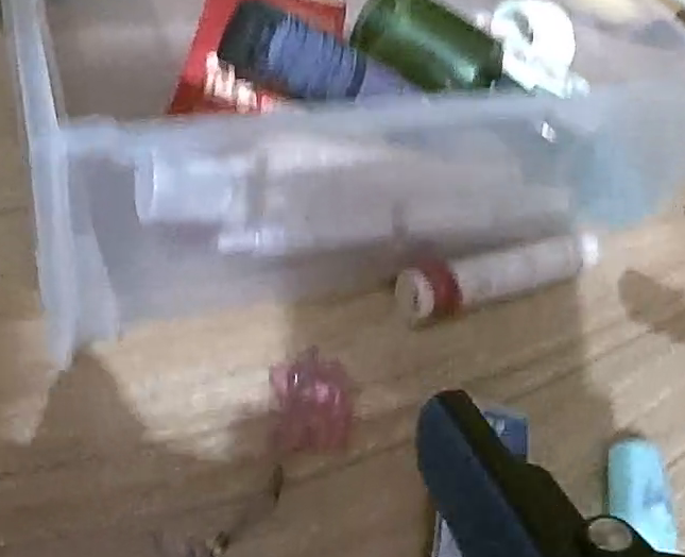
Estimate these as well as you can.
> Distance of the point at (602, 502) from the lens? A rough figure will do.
Approx. 0.18 m
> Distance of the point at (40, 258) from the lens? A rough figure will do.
Approx. 0.12 m
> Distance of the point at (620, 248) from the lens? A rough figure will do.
Approx. 0.25 m
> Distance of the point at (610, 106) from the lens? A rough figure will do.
Approx. 0.17 m
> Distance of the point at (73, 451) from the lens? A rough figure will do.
Approx. 0.14 m
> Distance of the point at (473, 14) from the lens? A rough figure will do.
Approx. 0.34 m
